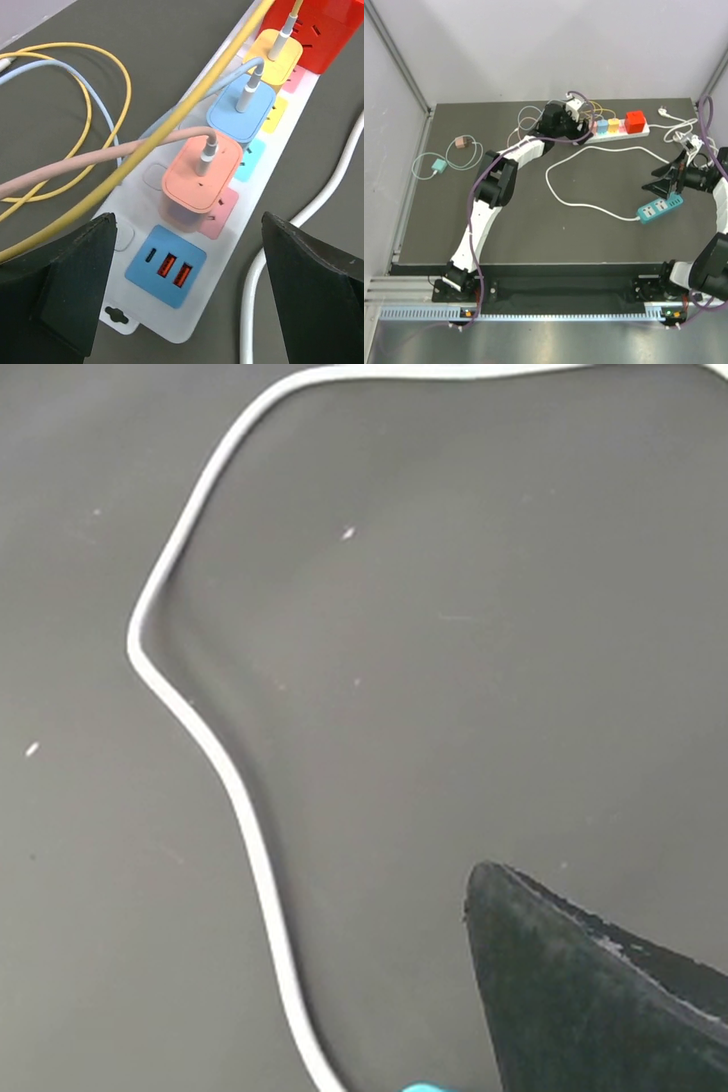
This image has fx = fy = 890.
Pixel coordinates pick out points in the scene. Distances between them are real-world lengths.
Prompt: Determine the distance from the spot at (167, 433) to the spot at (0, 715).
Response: 182 mm.

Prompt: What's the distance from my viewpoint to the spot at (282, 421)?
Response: 464 mm.

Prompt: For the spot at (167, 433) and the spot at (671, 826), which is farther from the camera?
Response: The spot at (167, 433).

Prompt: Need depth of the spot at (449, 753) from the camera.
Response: 357 mm.

